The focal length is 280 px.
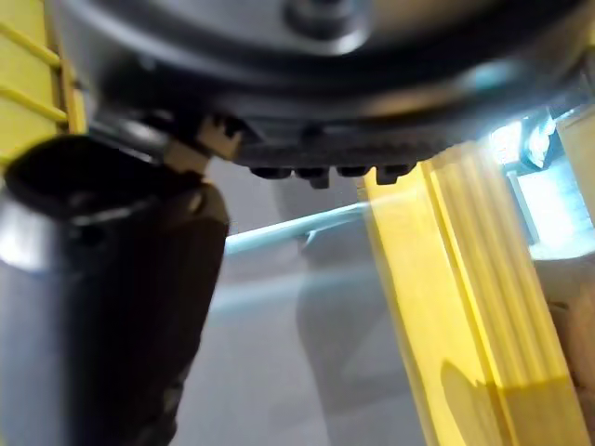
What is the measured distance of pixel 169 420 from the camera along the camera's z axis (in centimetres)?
6.8

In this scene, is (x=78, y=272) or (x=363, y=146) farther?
(x=363, y=146)

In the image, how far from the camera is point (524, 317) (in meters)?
0.15

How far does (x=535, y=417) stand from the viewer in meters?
0.15

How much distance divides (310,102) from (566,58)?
4.7 centimetres

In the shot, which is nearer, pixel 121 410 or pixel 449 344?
pixel 121 410

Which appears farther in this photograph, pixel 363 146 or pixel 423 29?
pixel 363 146

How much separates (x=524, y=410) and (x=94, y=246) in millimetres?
213

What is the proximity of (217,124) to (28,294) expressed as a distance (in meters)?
0.04

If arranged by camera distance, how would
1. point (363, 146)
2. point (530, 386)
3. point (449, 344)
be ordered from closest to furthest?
point (363, 146), point (530, 386), point (449, 344)

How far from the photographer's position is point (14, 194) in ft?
0.14

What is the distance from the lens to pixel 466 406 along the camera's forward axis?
0.654 ft

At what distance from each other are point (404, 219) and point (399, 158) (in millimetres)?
169

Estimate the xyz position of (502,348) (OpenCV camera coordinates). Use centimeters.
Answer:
(11.0, 6.6, 15.5)

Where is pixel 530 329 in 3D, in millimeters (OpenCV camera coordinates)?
(125, 56, 155)

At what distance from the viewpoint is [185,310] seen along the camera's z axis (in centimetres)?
6.1

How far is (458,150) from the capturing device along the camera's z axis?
0.16m

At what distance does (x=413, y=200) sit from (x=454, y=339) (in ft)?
0.33

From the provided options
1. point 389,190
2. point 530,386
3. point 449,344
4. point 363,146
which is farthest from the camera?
point 389,190

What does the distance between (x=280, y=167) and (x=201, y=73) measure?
0.109ft

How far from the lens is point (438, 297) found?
0.20 m

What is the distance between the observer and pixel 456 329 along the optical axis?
18.6 cm

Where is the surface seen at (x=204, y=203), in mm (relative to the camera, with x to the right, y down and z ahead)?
(-20, -5, 58)
